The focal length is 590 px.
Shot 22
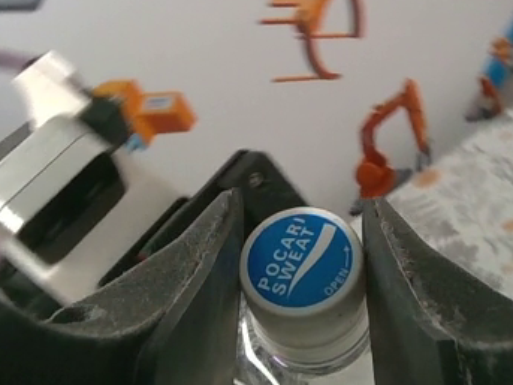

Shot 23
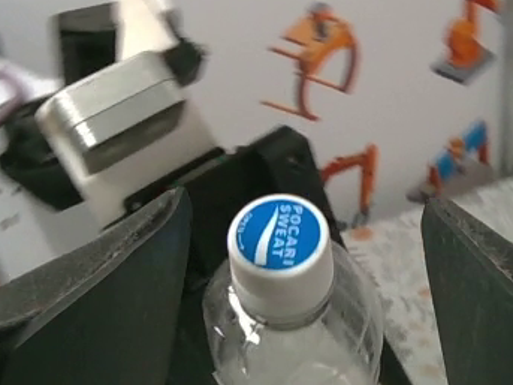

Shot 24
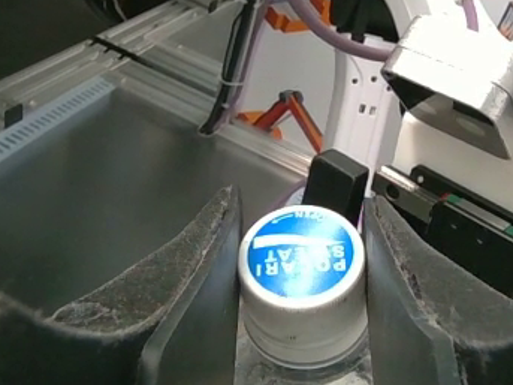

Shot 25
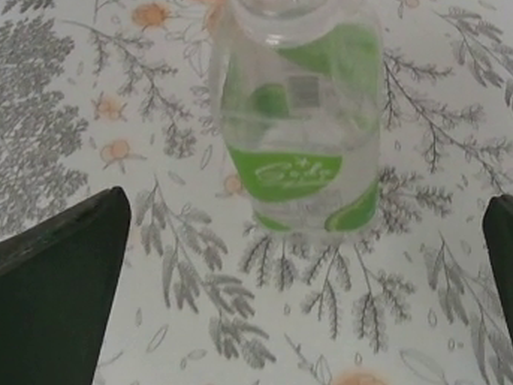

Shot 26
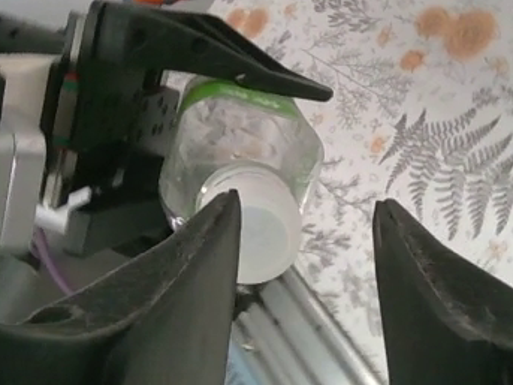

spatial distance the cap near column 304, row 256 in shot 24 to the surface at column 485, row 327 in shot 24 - 6 cm
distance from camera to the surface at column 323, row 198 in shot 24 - 22 cm
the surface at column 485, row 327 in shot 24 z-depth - 7 cm
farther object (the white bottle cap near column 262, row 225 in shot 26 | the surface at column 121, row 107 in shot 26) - the surface at column 121, row 107 in shot 26
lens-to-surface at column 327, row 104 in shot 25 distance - 18 cm
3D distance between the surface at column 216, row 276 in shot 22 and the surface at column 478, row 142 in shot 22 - 82 cm
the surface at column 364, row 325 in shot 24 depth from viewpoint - 14 cm
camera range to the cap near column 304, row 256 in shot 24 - 13 cm
